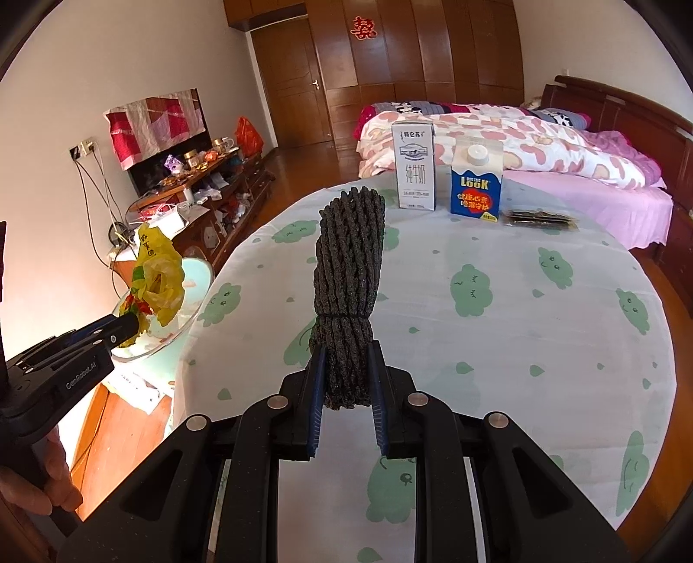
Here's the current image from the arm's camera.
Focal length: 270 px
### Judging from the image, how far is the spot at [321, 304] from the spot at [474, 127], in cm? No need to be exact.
Looks like 120cm.

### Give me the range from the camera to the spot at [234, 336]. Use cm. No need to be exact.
Estimated at 24cm.

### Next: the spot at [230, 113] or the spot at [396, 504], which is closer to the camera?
It's the spot at [396, 504].

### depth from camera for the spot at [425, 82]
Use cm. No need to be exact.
Maybe 244cm.

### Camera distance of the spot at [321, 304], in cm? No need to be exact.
It's 13cm away.

